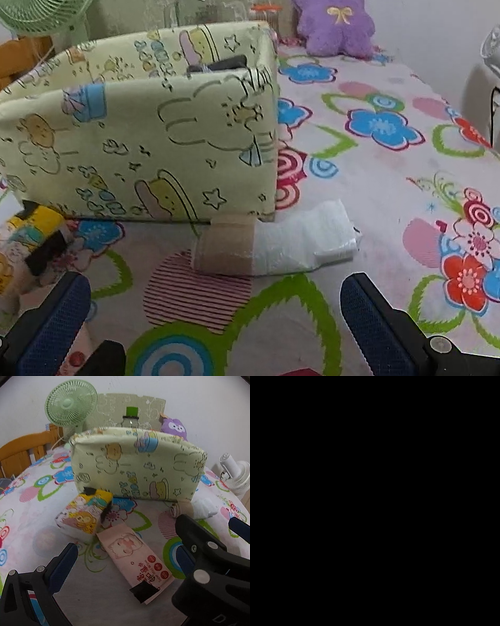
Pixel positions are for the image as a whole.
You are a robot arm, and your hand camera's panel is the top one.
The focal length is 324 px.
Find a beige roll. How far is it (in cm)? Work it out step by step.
Pixel: (223, 252)
Edges: (196, 245), (253, 247)
Span in pixels = √((253 − 196)² + (247 − 245)²) = 57 px
Actual span ≈ 3.0 cm
Distance from the camera = focal length × actual span / span in pixels = 324 × 3.0 / 57 = 17.1 cm
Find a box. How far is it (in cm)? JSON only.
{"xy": [139, 140], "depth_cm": 16.9}
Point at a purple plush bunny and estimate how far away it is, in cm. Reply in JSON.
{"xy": [333, 9], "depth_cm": 44.4}
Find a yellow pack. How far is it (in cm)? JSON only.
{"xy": [18, 252], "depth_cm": 16.8}
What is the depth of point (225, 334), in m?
0.143
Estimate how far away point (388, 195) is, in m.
0.203
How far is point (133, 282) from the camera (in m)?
0.174
